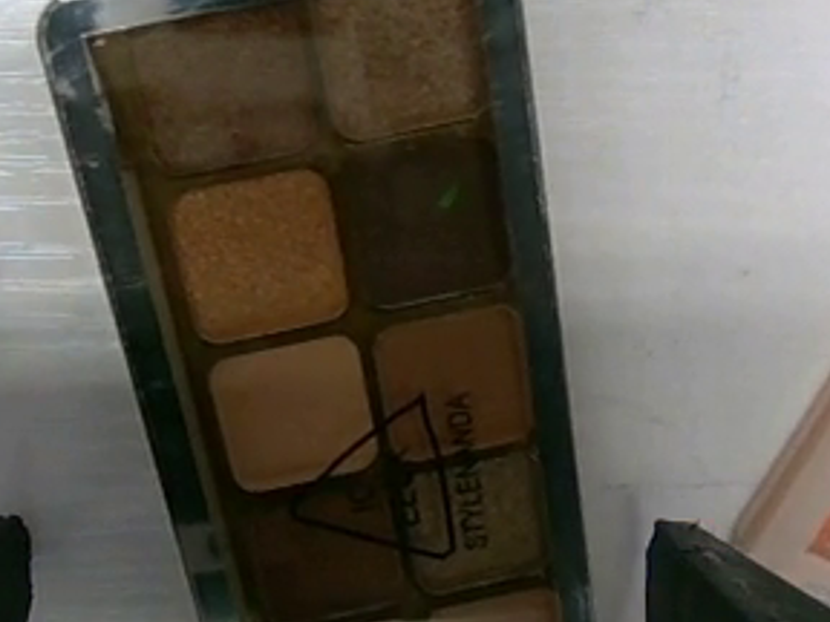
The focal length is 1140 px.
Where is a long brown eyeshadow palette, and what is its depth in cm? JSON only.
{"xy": [298, 128], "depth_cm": 13.0}
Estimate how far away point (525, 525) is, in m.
0.15
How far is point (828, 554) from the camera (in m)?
0.16
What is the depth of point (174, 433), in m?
0.14
